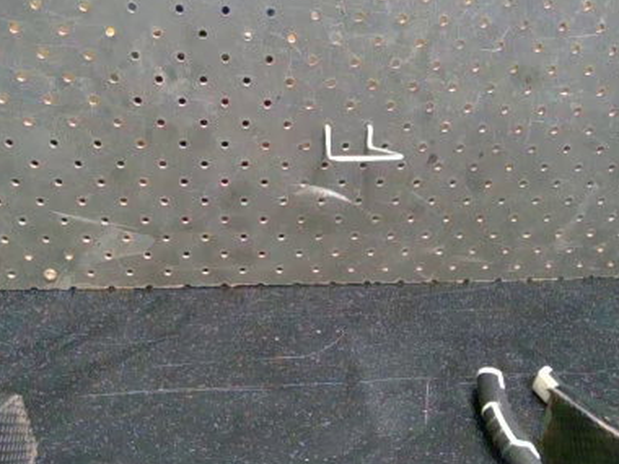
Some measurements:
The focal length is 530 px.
<question>Give the depth of the spot at pixel (x=355, y=152) relative to the camera. No need to be exact. Answer in a sentence.</question>
<answer>It's roughly 346mm from the lens.</answer>
<question>Give the depth of the spot at pixel (x=82, y=217) relative to the camera. No need to be exact. Answer in a sentence.</question>
<answer>It's roughly 333mm from the lens.</answer>
<question>Give the depth of the spot at pixel (x=494, y=96) relative to the camera. No need to be exact. Answer in a sentence.</question>
<answer>It's roughly 345mm from the lens.</answer>
<question>Give the depth of the spot at pixel (x=580, y=318) relative to the camera. No need to be exact. Answer in a sentence.</question>
<answer>It's roughly 380mm from the lens.</answer>
<question>Give the depth of the spot at pixel (x=21, y=59) relative to the camera. No need to be exact. Answer in a sentence.</question>
<answer>It's roughly 285mm from the lens.</answer>
<question>Give the depth of the spot at pixel (x=85, y=148) relative to the camera. No need to be exact. Answer in a sentence.</question>
<answer>It's roughly 314mm from the lens.</answer>
<question>does the spot at pixel (x=189, y=183) exceed 600mm in distance from the camera</question>
<answer>nope</answer>
